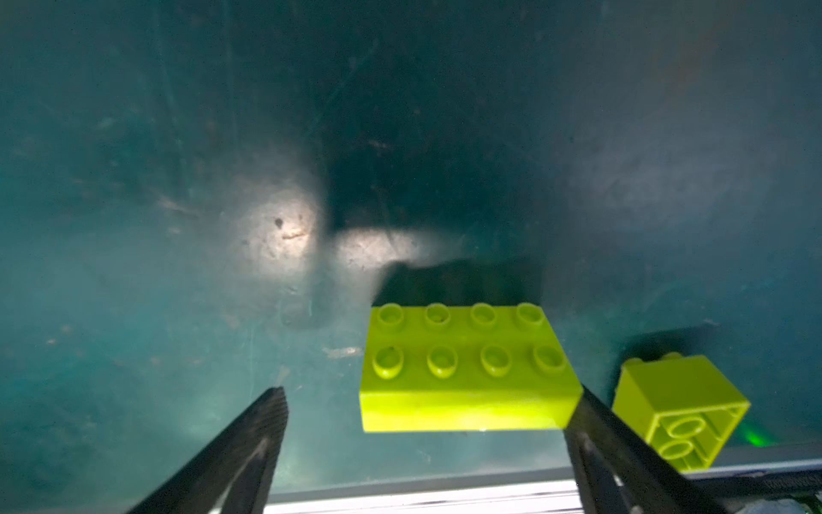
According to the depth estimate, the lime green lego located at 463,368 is 85 mm from the camera.
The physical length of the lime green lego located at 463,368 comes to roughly 60 mm.
